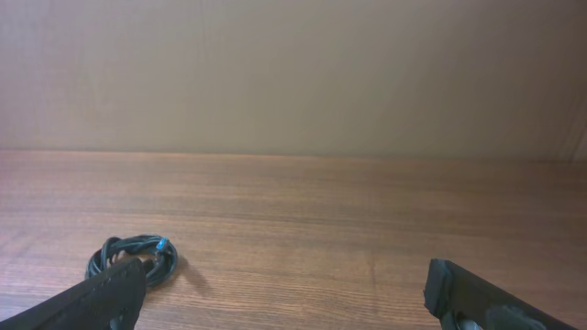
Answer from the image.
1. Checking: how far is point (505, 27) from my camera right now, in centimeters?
Approx. 50.4 cm
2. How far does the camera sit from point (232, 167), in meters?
Approx. 0.591 m
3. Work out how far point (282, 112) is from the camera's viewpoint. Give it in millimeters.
Approx. 610 mm
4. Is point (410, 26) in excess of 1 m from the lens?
No
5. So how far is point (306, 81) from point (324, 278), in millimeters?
Approx. 379 mm
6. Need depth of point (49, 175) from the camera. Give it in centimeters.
Approx. 57.2 cm
